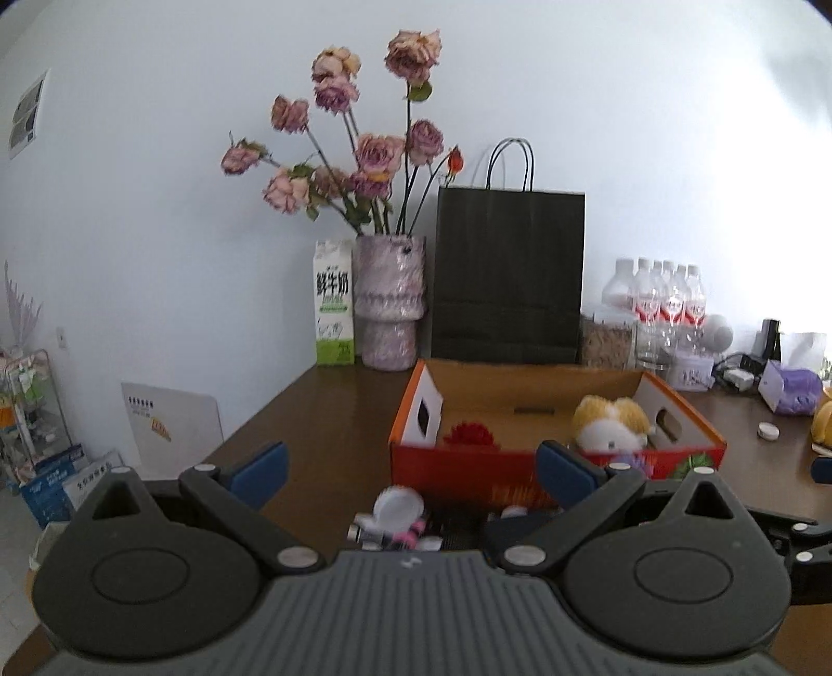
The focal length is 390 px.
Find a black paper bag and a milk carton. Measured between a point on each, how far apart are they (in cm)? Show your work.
Black paper bag: at (509, 249), depth ≈ 62.3 cm
Milk carton: at (333, 257), depth ≈ 68.7 cm
Difference in the image plane ≈ 30.7 cm
Depth difference = 68.7 − 62.3 = 6.4 cm
Distance = √(difference in the image plane² + depth difference²) = √(30.7² + 6.4²) = 31.4 cm
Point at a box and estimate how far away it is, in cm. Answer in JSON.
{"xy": [527, 404], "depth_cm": 52.7}
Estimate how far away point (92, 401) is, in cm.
105.2
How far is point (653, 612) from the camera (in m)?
0.038
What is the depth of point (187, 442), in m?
0.990
